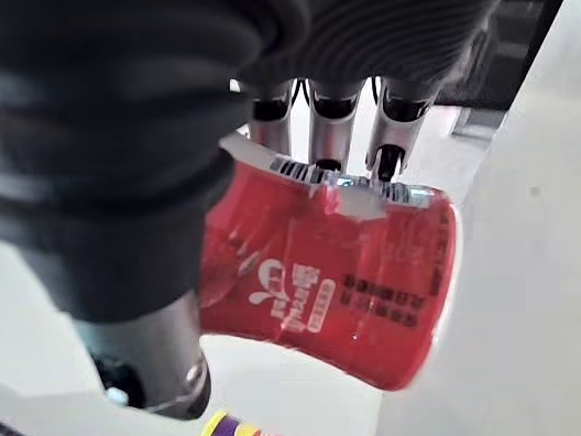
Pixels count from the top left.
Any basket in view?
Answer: no
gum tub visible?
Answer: yes
